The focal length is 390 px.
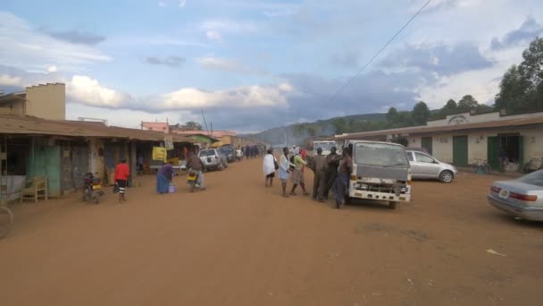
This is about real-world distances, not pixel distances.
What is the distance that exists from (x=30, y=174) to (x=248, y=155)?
4156cm

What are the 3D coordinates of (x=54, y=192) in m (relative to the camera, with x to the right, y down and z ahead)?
(-8.06, 1.47, 14.29)

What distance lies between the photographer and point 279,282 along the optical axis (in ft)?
16.4

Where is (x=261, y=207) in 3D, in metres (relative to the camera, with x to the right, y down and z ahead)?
(-0.30, 1.56, 11.11)

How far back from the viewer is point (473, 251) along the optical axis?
6.66 m

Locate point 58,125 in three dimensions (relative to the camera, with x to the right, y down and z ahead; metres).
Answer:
(-8.28, -1.06, 14.99)

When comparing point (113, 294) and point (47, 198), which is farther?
point (47, 198)

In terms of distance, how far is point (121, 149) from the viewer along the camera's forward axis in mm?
22469

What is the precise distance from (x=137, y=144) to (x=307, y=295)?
24.2m

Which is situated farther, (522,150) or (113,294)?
(522,150)

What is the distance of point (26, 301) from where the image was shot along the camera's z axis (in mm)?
4422

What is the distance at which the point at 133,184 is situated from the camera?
64.1 feet

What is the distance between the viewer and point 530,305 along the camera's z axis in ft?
14.6

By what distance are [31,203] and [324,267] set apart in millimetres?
11132

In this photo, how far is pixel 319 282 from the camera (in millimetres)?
5004

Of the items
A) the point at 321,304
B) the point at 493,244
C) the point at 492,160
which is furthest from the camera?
the point at 492,160

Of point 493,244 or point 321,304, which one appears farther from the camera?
point 493,244

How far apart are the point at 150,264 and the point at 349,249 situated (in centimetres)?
328

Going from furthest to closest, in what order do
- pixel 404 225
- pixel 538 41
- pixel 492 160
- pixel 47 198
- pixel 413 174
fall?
pixel 538 41
pixel 492 160
pixel 413 174
pixel 47 198
pixel 404 225

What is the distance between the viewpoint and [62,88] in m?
30.2

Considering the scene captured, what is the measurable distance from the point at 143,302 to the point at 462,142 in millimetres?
28197

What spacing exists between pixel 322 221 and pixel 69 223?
6.12 m

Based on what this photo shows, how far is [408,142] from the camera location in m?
36.0
